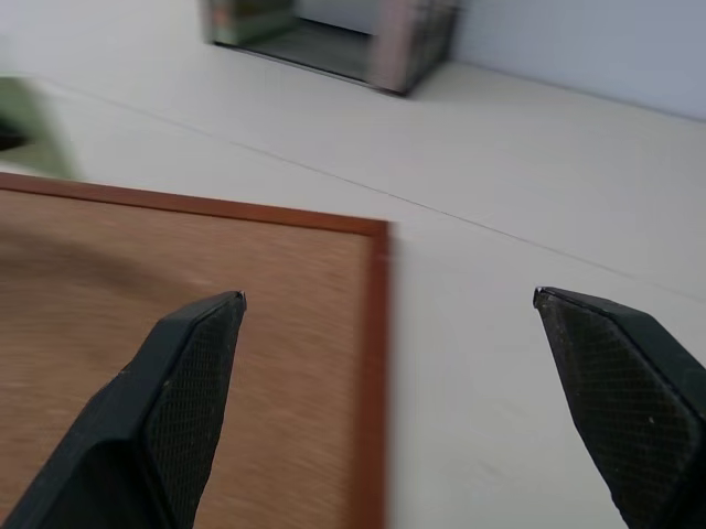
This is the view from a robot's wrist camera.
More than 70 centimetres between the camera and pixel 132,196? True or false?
false

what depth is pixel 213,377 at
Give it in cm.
8.1 centimetres

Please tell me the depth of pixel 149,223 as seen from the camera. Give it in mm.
283 millimetres

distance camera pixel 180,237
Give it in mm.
276 millimetres

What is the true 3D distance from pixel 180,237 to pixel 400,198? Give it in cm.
17.2 centimetres

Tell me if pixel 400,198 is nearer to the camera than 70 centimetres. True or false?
true

